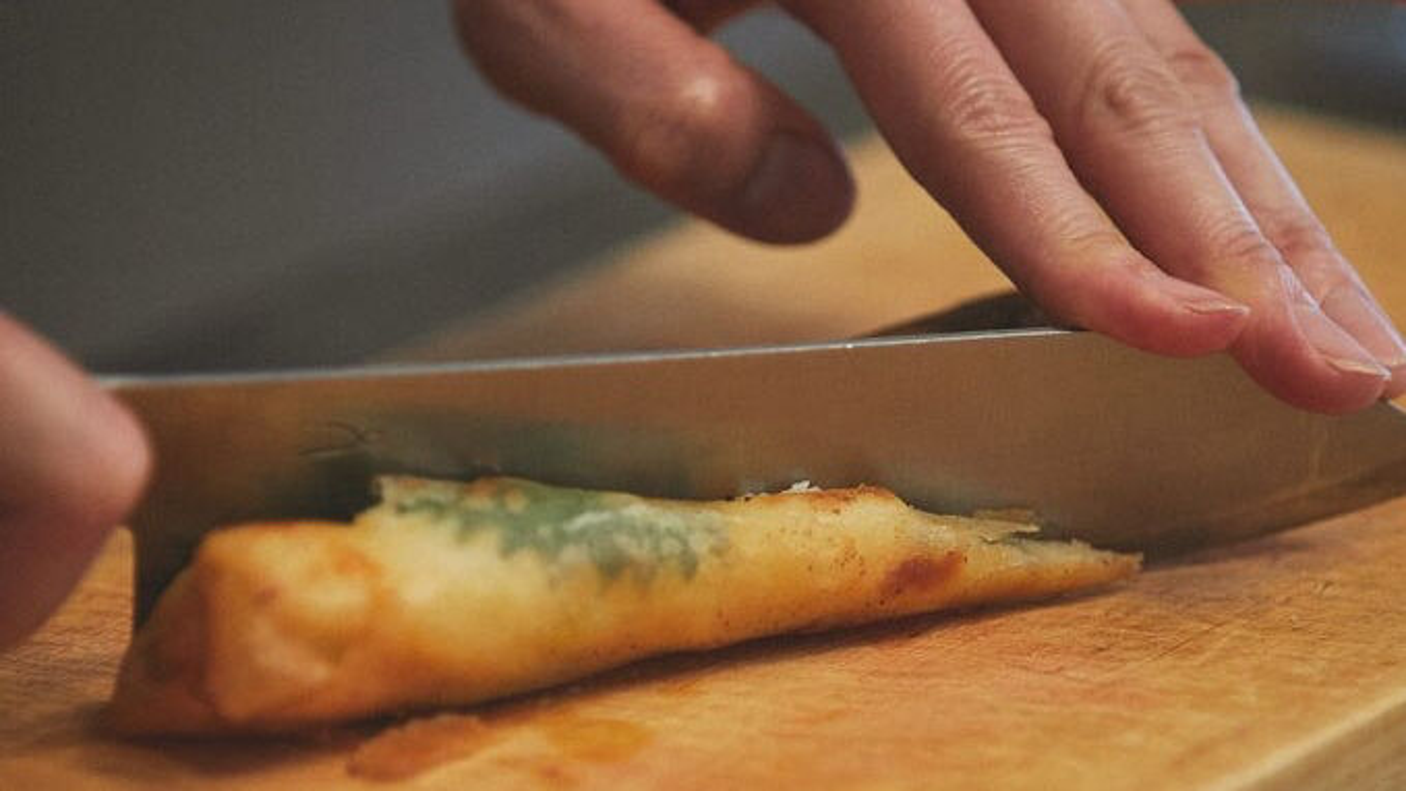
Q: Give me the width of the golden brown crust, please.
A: 0.029 metres
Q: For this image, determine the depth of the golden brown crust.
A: 0.378 metres
